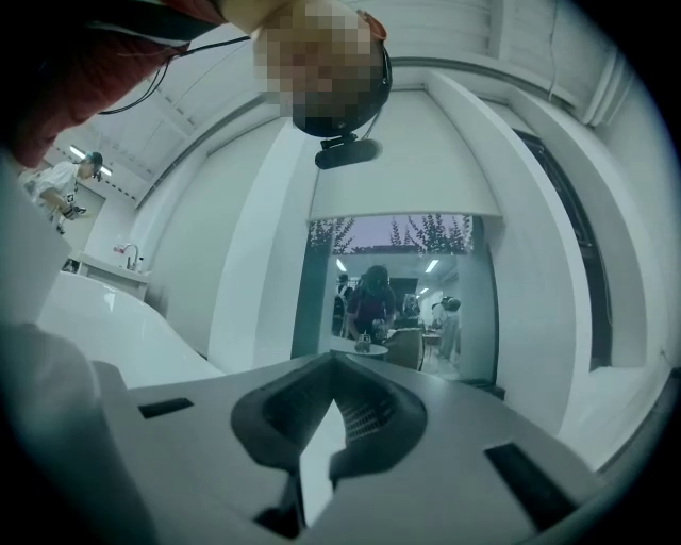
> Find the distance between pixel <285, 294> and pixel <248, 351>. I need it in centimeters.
About 21.7 cm.
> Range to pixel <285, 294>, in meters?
About 0.528 m.
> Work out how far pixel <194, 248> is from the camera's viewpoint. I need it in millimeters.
About 873 mm.
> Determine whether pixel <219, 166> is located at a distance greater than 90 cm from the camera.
Yes.
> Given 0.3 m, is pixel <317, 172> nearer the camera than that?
No.
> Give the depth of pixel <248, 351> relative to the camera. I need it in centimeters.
About 37.5 cm.
